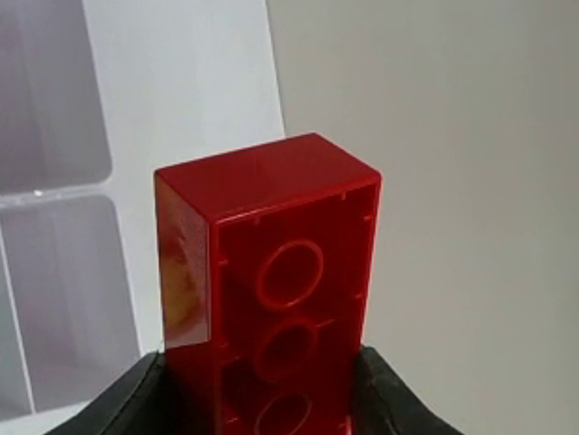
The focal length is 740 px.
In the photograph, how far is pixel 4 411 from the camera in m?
0.329

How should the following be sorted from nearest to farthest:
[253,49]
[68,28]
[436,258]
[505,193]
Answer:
[68,28]
[505,193]
[436,258]
[253,49]

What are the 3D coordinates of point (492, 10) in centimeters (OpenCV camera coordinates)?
(12.9, -13.1, 47.7)

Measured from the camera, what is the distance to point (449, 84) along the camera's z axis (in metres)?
0.504

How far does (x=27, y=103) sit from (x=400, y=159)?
270 millimetres

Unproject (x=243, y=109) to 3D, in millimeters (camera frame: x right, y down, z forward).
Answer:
(-36, -84, 586)

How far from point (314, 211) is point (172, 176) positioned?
2.3 centimetres

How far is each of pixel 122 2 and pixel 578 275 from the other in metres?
0.350

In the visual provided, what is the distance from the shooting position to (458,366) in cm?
52.9

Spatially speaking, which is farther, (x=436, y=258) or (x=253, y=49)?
(x=253, y=49)

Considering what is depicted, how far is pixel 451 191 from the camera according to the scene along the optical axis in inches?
20.22

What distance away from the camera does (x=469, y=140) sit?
1.636 ft

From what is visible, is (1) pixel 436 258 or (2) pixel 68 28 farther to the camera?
(1) pixel 436 258

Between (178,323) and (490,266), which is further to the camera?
(490,266)

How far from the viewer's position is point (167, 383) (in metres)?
0.129

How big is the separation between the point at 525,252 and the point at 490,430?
0.134 m

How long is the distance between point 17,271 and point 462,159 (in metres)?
0.293

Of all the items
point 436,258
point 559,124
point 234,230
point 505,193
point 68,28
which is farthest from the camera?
point 436,258

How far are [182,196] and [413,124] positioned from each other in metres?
0.434

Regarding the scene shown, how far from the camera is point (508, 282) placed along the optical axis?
1.615 ft

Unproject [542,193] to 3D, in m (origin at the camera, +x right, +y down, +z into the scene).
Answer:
(0.161, -0.015, 0.469)

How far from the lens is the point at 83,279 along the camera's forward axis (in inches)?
14.41

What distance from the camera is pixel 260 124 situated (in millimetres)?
598
